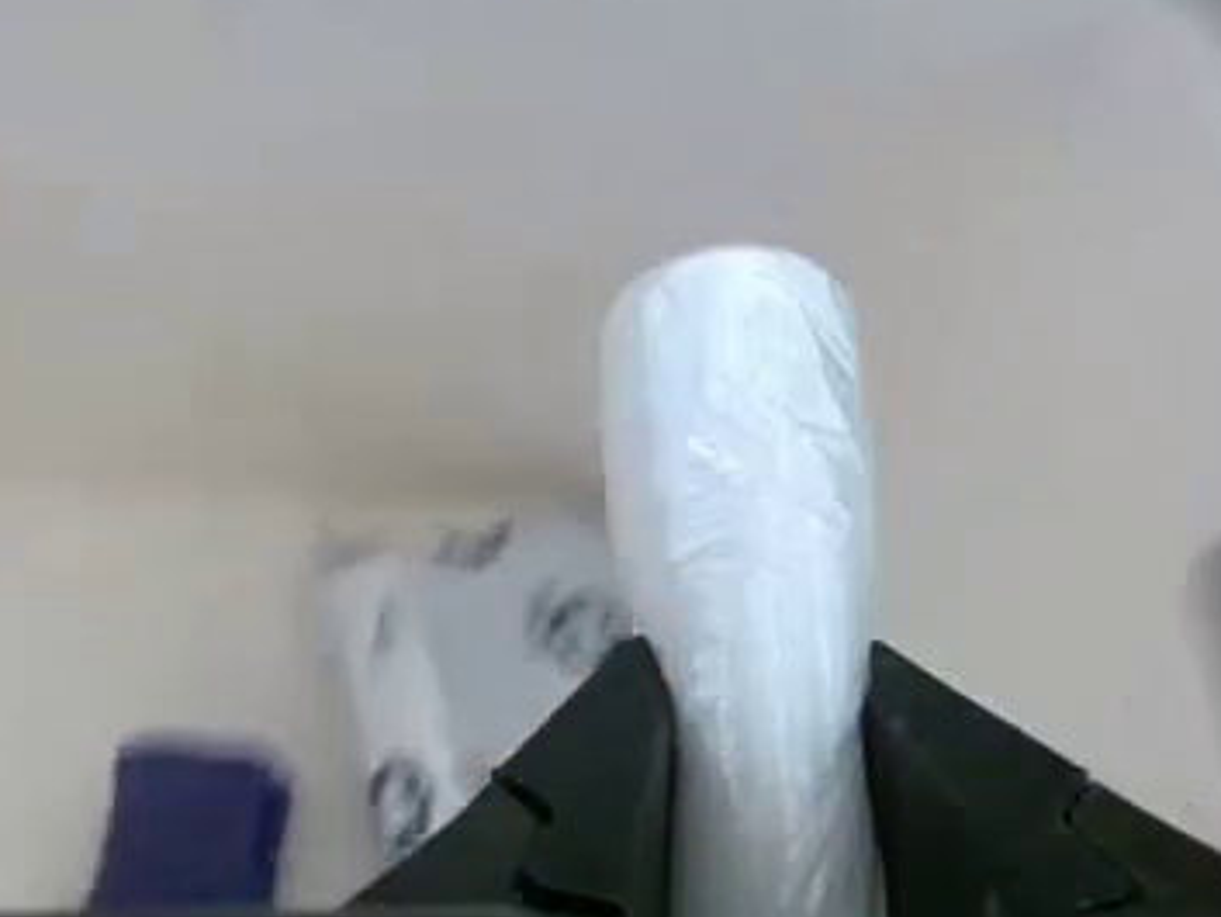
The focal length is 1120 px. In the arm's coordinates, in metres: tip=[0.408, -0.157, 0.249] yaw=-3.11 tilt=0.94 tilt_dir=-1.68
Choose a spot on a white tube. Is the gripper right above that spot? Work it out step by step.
White tube: pixel (735, 572)
Spot straight below the gripper: (747, 682)
Offset right in the image ≈ -0.006 m
Offset up in the image ≈ 0.001 m
Image right, in the arm's axes = (cos(yaw), sin(yaw)) = (cos(-3.11), sin(-3.11)) = (-1.000, -0.032)
Image up, in the arm's axes = (-sin(yaw), cos(yaw)) = (0.032, -1.000)
Move = offset right · image right + offset up · image up = -0.006 · (-1.000, -0.032) + 0.001 · (0.032, -1.000) = (0.006, -0.001) m
Target = tip + move = (0.408, -0.157) + (0.006, -0.001) = (0.414, -0.158) m
Length of the move = √(0.006² + (-0.001)²) = 0.006 m
Lined up (within 0.02 m)? 0.006 < 0.02, so yes
